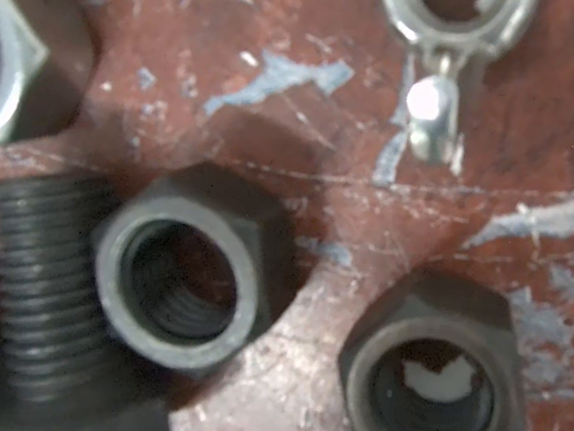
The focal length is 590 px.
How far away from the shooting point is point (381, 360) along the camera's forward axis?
79mm

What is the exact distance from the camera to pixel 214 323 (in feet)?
0.29

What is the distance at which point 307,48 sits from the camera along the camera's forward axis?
0.276 ft

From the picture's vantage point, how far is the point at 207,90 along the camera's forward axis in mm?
91

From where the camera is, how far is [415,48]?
0.08m

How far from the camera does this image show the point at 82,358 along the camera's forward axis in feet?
0.29

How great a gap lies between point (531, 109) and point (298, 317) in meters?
0.05

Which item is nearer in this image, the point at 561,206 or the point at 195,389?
the point at 561,206

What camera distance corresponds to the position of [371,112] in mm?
83

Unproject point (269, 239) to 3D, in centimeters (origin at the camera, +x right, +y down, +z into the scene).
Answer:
(-0.1, 0.3, 8.1)

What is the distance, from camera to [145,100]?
9.4cm

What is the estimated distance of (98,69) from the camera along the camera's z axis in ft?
0.32

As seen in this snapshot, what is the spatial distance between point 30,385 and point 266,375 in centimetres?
3.2

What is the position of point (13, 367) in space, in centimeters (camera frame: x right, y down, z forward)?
(-3.5, 1.9, 9.0)

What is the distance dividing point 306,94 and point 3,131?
40 mm

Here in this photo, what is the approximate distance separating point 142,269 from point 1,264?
0.02 m

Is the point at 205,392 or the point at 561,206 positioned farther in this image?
the point at 205,392

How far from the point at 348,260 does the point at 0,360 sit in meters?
0.05

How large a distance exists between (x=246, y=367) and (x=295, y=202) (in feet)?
0.09

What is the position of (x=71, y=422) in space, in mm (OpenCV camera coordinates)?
(-26, 25, 86)
